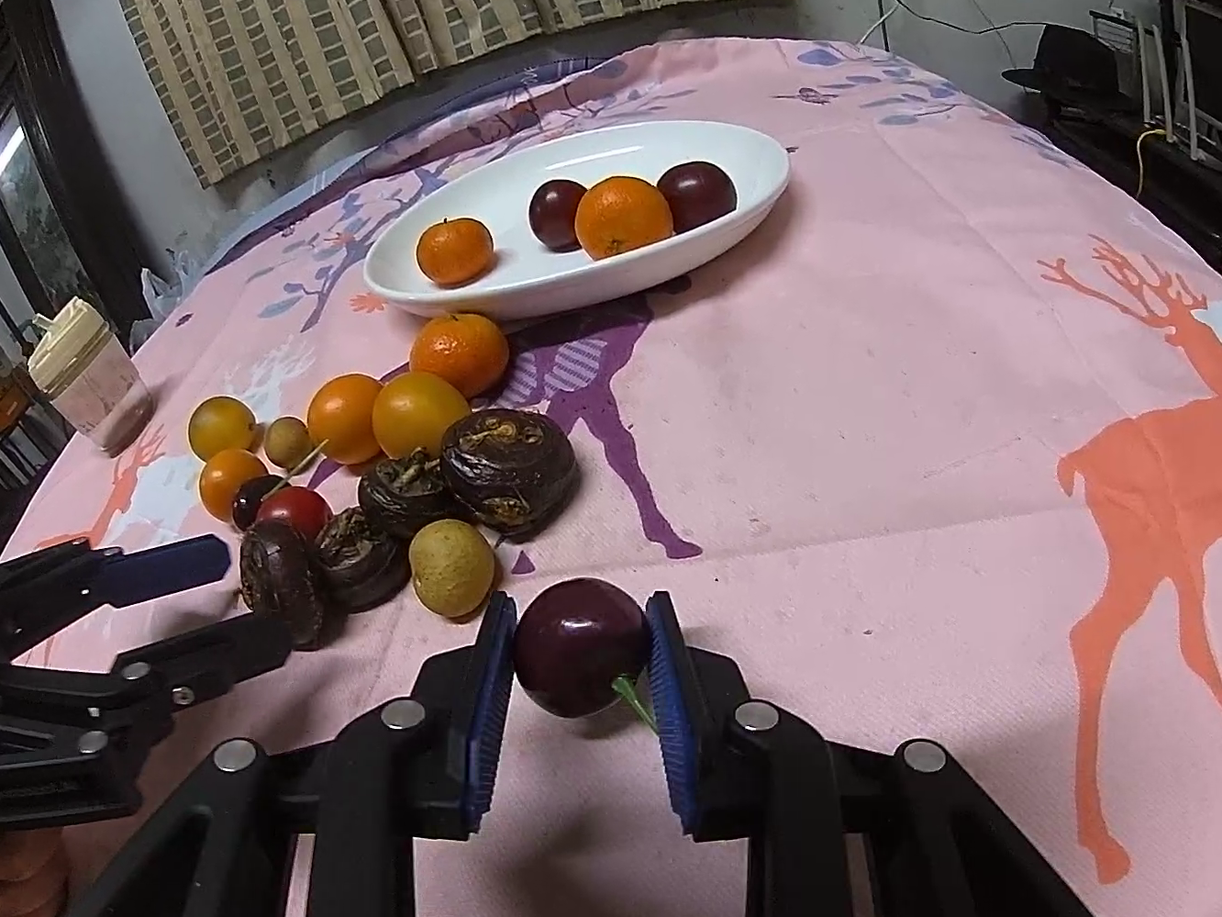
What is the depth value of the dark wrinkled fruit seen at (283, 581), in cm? 15.3cm
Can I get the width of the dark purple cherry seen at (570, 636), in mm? 24mm
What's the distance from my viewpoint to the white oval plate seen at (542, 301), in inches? 9.0in
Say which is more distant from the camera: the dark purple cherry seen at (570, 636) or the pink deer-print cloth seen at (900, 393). The pink deer-print cloth
